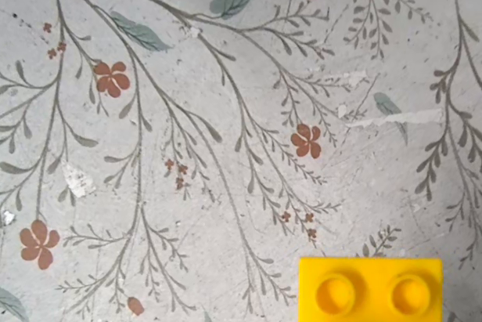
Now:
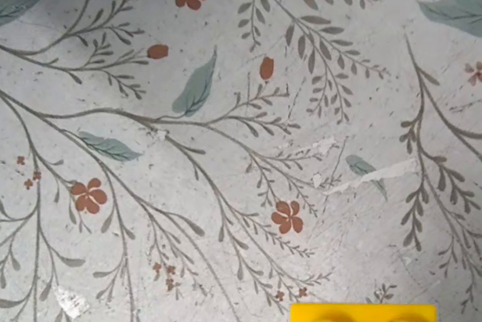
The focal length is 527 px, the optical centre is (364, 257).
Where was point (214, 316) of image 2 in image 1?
[218, 224]
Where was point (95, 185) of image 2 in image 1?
[119, 69]
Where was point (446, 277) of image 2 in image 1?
[450, 231]
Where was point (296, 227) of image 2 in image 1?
[314, 153]
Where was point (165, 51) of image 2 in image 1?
out of view
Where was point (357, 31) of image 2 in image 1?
out of view
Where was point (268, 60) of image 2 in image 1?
out of view
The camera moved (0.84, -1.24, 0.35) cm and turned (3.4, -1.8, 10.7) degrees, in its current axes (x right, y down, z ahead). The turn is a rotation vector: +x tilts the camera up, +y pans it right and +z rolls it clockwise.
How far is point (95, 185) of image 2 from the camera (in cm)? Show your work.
Match in image 1: (119, 69)
Lens distortion: small, but non-square pixels can throw off triangulation
Depth by eye ~ 23.2 cm
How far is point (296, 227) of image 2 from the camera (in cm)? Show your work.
Match in image 1: (314, 153)
Lens distortion: small, but non-square pixels can throw off triangulation
Depth by eye ~ 23.0 cm
